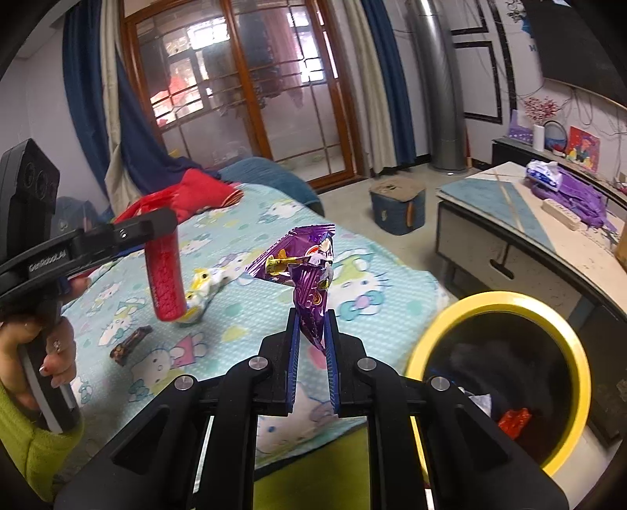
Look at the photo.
Prompt: The blue box located at (x=398, y=206) is how far from the camera?
Response: 1.195 m.

Prompt: How far are the small brown wrapper located at (x=131, y=345) and the crumpled purple snack wrapper located at (x=309, y=274) from each other?
Response: 0.293 m.

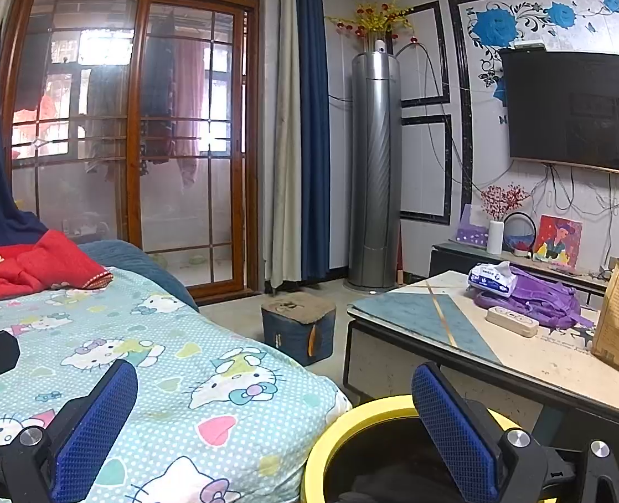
Prompt: The spot at (x=541, y=418) is how far from the camera?
Response: 0.538 m.

Prompt: How far are the spot at (x=396, y=143) and the spot at (x=391, y=14) from each other?
Response: 1.149 m.

